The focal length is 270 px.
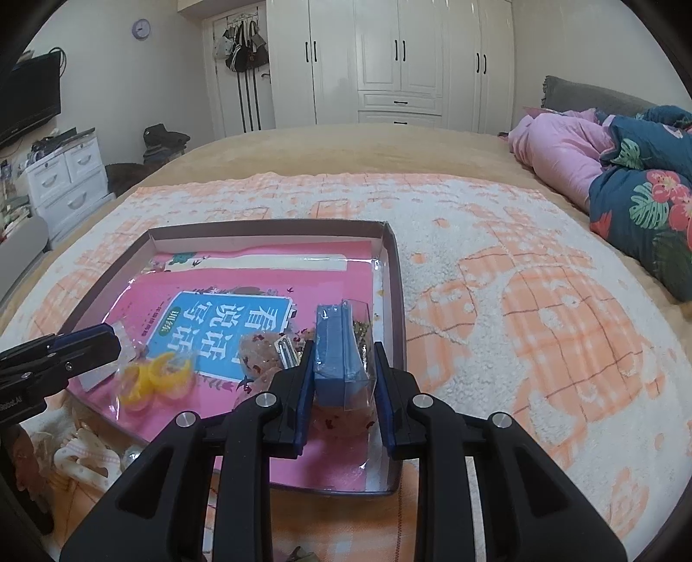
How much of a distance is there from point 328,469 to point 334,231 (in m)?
0.208

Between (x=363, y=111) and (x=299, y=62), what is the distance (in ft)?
2.594

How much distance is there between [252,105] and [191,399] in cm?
329.6

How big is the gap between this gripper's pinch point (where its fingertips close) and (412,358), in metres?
0.066

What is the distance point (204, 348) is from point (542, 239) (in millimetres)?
411

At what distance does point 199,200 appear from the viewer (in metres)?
0.425

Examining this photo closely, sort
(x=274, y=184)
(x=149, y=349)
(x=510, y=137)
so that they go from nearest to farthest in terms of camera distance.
1. (x=149, y=349)
2. (x=274, y=184)
3. (x=510, y=137)

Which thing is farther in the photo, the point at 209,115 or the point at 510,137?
the point at 209,115

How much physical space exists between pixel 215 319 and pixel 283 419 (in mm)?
157

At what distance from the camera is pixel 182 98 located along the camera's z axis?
6.178 feet

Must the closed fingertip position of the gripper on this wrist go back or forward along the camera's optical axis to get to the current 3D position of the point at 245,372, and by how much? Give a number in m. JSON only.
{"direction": "forward", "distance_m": 0.032}

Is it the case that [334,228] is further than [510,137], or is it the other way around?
[510,137]

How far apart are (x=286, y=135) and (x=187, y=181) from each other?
0.649 metres

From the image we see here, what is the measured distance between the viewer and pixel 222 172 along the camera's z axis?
1.939ft

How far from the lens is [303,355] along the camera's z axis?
104 millimetres

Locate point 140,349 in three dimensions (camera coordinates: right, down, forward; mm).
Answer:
(-177, 57, 176)

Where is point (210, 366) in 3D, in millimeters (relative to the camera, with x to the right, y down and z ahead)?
(-96, 59, 169)

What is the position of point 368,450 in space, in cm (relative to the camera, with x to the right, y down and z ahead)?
(1.4, 9.3, 12.7)

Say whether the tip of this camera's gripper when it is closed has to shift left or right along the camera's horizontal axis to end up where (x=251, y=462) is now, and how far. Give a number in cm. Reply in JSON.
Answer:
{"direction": "left", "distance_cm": 2.4}

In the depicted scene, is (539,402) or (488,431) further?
(539,402)

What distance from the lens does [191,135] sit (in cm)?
223.0

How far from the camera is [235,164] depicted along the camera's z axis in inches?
25.55

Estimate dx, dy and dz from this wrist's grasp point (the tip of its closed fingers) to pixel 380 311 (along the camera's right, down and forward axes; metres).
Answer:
(0.029, -0.015, 0.082)

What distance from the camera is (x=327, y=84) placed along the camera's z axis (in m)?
1.920

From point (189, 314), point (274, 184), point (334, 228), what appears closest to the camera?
point (189, 314)

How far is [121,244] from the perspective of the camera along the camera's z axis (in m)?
0.325

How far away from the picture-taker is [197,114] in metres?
2.226
